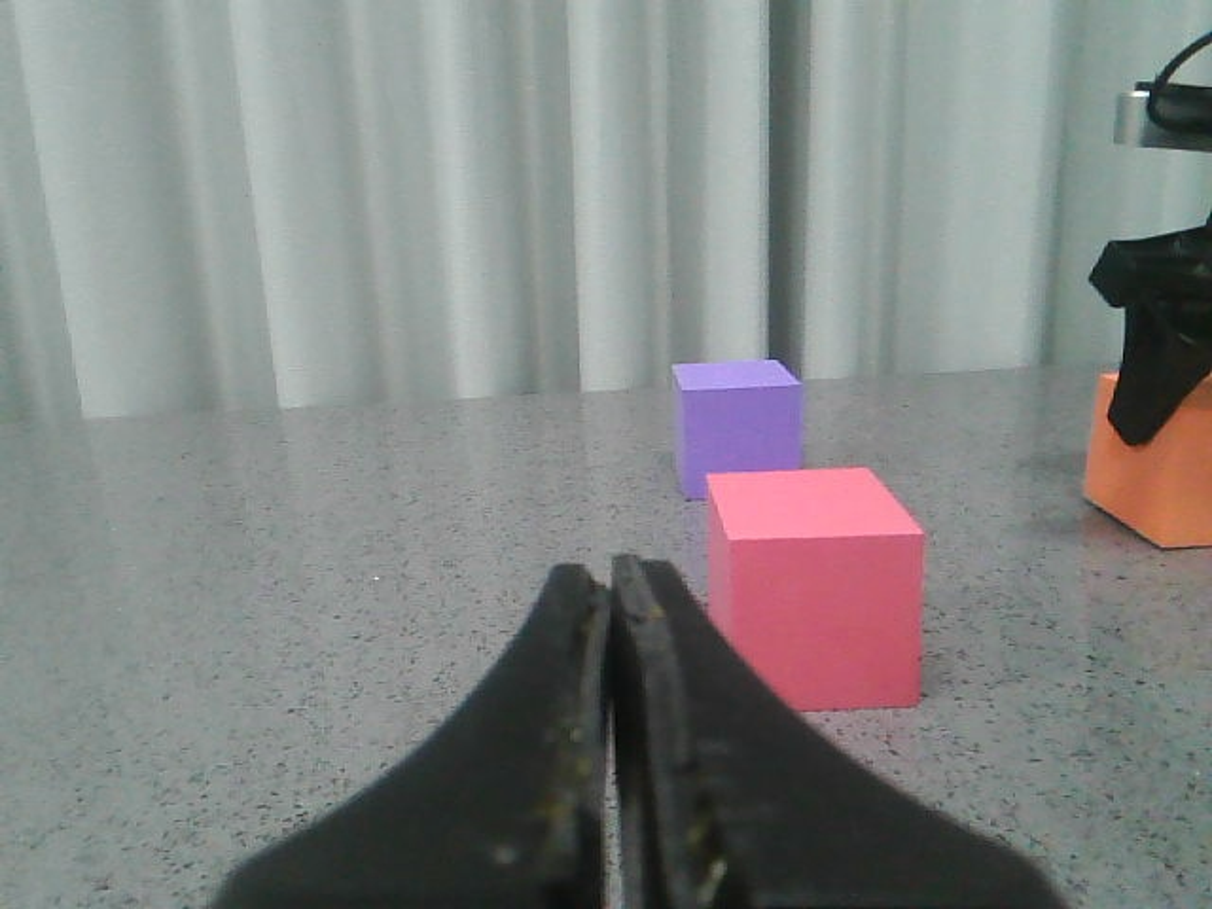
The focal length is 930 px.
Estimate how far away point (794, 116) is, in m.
0.70
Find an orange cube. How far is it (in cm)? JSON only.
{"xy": [1156, 476], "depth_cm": 40.2}
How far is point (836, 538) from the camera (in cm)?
28.5
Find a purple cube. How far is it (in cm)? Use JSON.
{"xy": [737, 427], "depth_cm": 47.6}
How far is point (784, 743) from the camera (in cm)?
7.3
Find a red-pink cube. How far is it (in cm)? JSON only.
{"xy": [815, 589], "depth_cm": 29.0}
